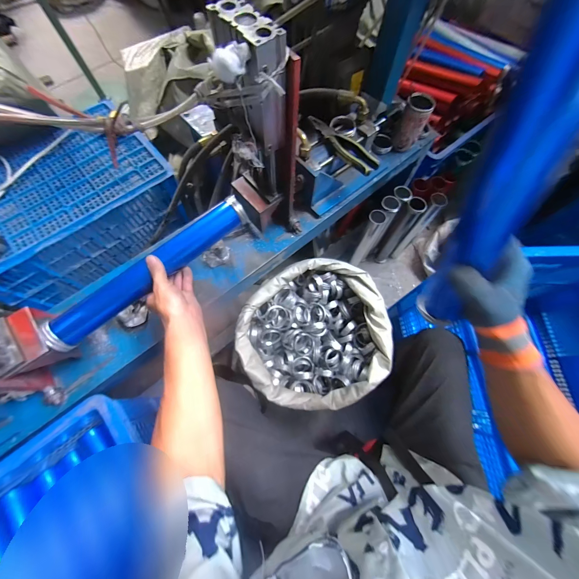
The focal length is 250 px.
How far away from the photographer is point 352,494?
1.334 feet

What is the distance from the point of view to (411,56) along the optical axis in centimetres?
69.8

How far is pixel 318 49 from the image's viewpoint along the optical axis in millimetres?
582

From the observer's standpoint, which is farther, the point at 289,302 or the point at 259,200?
the point at 289,302

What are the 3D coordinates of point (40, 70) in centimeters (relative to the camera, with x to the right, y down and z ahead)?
(-138.0, -121.5, 136.8)

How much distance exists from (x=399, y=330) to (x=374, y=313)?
0.890 ft

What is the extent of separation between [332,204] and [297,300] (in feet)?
0.851

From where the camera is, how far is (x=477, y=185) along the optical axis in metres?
0.229

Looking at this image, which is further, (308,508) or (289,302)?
(289,302)

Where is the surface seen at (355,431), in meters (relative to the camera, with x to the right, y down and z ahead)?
(0.220, 0.475, 0.825)

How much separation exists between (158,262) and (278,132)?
0.894ft

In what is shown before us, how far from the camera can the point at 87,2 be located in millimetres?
1677

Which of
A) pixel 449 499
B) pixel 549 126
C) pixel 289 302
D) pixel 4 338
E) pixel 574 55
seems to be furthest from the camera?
pixel 289 302

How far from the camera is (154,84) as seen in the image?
1039 millimetres

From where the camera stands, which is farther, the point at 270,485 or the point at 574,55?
the point at 270,485

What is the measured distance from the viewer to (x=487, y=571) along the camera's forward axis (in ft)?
0.721

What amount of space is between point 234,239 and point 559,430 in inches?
22.98

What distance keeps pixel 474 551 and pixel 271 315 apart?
0.505 meters

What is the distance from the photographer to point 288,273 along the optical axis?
0.618m

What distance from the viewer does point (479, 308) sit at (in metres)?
0.257

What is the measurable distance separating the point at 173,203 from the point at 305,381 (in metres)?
0.636

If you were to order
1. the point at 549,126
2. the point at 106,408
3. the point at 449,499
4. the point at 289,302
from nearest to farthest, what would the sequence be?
1. the point at 549,126
2. the point at 449,499
3. the point at 106,408
4. the point at 289,302

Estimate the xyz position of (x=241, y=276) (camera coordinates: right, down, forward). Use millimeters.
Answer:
(-103, -27, 526)
